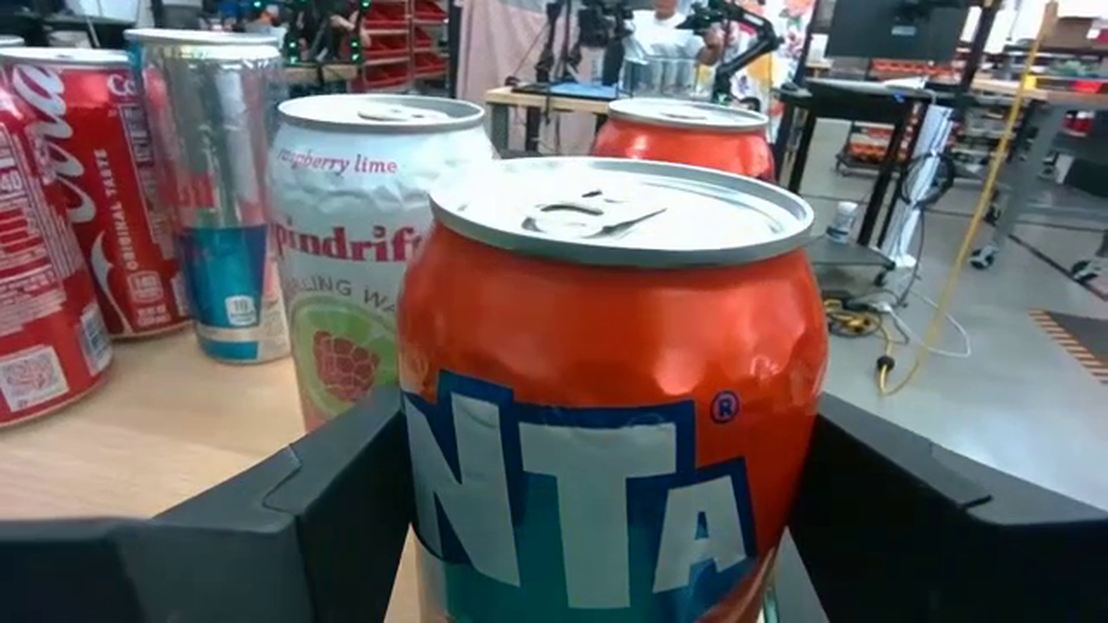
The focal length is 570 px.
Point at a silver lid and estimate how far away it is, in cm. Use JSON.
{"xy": [610, 194], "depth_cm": 8.0}
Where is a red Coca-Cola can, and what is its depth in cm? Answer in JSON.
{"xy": [51, 225], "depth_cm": 19.6}
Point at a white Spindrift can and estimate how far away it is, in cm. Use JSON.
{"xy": [360, 243], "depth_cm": 13.8}
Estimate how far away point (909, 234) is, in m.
2.924
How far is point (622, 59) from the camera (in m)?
2.632
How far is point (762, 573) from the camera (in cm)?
7.9
